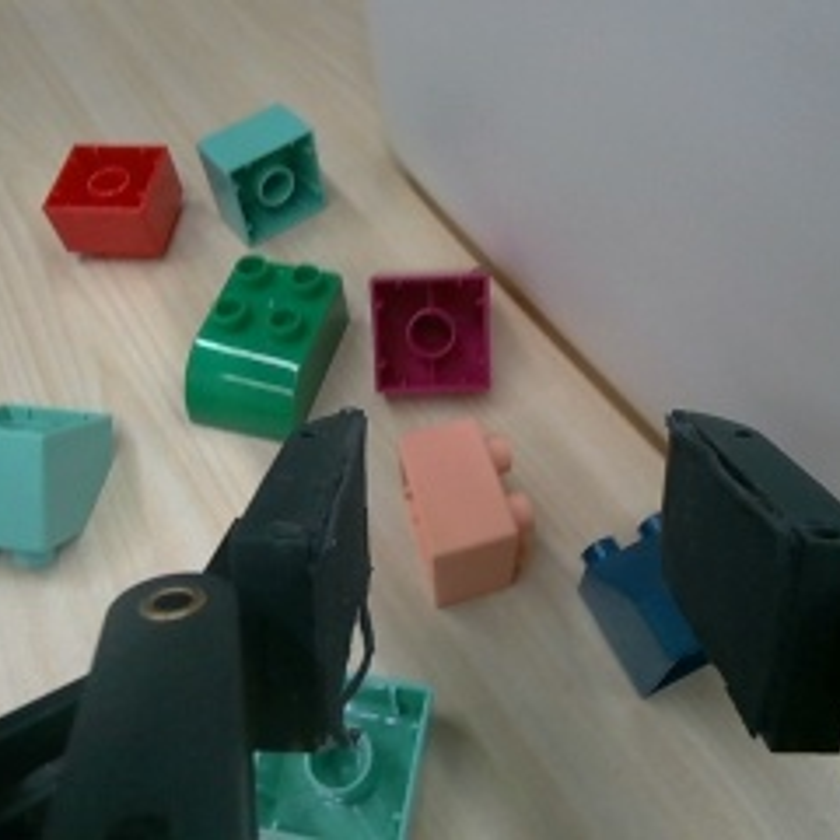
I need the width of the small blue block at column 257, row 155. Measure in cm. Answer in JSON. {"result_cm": 3}
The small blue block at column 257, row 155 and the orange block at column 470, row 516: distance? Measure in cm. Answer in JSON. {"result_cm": 14}
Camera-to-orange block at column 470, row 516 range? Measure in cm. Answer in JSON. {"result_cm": 16}
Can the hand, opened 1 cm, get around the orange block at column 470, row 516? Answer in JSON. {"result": false}
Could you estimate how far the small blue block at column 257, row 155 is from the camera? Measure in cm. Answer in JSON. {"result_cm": 23}
